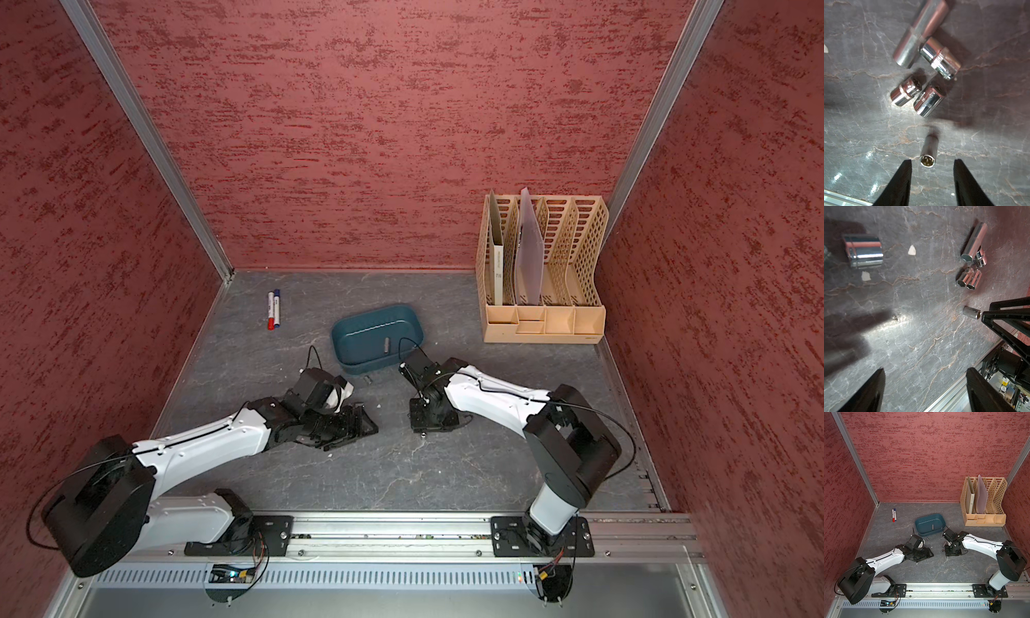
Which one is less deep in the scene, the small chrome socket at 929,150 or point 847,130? The small chrome socket at 929,150.
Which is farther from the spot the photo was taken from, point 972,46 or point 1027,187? Point 1027,187.
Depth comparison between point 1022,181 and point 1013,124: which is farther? Point 1022,181.
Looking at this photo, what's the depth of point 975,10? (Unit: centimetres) 8 centimetres.
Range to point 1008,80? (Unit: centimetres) 9 centimetres.
